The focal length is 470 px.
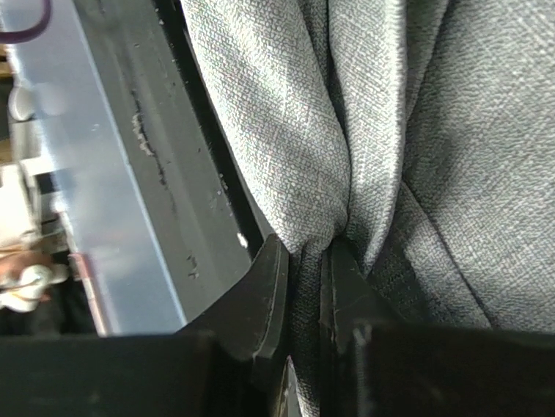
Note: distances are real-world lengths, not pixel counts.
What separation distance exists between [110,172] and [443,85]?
330 mm

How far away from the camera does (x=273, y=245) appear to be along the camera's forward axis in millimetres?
131

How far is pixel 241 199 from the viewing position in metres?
0.222

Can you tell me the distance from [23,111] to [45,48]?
0.636 ft

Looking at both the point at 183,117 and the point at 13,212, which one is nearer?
the point at 183,117

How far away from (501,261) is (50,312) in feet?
3.616

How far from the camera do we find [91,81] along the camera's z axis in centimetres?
35.9

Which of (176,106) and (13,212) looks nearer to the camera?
(176,106)

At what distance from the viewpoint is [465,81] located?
0.101 meters

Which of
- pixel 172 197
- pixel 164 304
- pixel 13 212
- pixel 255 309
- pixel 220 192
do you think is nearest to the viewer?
pixel 255 309

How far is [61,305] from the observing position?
1.051m

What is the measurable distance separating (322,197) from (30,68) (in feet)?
1.974

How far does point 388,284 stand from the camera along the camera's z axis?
13.1cm

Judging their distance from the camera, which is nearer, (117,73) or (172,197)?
(172,197)

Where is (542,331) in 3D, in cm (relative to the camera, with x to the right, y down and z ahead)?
(5.8, 2.7, 10.0)

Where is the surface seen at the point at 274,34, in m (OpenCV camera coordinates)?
(-0.001, -0.043, 0.117)

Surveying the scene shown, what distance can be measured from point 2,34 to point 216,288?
0.207 m

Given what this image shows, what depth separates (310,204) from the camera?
12.5 centimetres

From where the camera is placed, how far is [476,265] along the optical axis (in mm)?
111

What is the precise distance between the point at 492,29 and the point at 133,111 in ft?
0.780

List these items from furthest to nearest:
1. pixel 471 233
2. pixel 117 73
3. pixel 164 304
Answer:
pixel 164 304
pixel 117 73
pixel 471 233

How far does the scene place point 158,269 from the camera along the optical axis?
335mm

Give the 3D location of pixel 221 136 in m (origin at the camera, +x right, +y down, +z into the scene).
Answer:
(-0.026, -0.034, 0.225)
